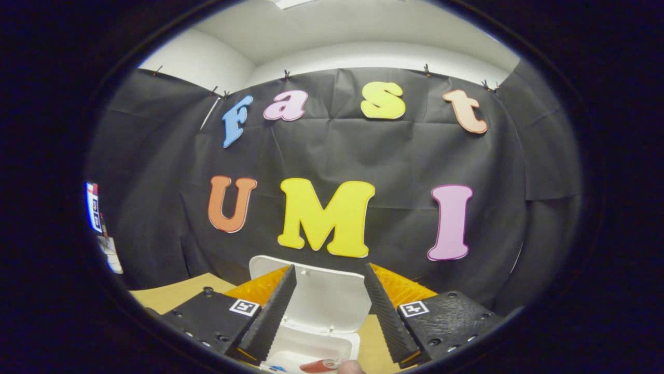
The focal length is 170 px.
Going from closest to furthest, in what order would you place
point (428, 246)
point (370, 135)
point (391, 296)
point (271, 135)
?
point (391, 296) < point (428, 246) < point (370, 135) < point (271, 135)

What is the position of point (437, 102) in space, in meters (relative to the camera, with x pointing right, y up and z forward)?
(0.454, 0.454, 0.517)

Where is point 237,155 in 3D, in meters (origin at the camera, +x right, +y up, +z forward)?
(-0.491, 0.216, 0.712)

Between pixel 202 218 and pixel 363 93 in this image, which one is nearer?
pixel 363 93

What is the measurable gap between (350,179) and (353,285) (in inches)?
16.86

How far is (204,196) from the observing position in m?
0.704

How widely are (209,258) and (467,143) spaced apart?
4.583ft

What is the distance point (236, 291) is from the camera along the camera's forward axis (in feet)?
0.262

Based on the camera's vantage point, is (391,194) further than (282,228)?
No

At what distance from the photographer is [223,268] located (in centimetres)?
64.8

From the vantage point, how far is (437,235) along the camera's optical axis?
464 millimetres

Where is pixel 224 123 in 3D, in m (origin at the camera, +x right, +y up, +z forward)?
(-0.682, 0.487, 0.768)

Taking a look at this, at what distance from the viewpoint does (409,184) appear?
0.528 m

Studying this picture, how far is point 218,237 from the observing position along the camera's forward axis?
0.663 m

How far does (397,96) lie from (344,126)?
30.4 centimetres

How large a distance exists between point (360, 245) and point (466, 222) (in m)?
0.395

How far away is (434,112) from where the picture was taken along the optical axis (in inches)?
20.53

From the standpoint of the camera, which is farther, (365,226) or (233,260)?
(233,260)

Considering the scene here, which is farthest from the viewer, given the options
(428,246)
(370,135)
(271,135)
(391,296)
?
(271,135)

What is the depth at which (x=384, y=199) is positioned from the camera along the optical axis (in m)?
0.540

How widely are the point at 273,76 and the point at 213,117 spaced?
52.5 centimetres

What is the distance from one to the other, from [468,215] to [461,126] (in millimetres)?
401

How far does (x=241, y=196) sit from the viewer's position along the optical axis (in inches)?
26.43
